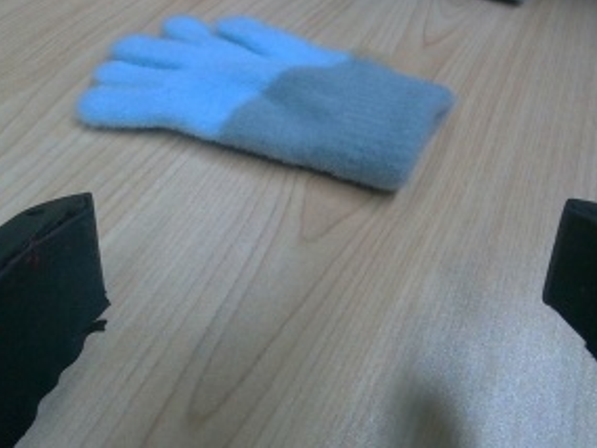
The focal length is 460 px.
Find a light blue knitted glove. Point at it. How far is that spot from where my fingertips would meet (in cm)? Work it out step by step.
Where the fingertips would meet: at (319, 227), depth ≈ 11.4 cm
Light blue knitted glove: at (233, 84), depth ≈ 17.0 cm
Forward = object depth - fingertip depth = 17.0 - 11.4 = 5.6 cm
Right of the fingertips ≈ -2.7 cm
Down from the fingertips ≈ -4.9 cm
Straight-line distance = sqrt(forward^2 + right^2 + down^2) = sqrt(5.6^2 + (-2.7)^2 + (-4.9)^2) = 7.9 cm
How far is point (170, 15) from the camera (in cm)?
22.3
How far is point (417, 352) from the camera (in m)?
0.119
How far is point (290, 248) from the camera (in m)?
0.139
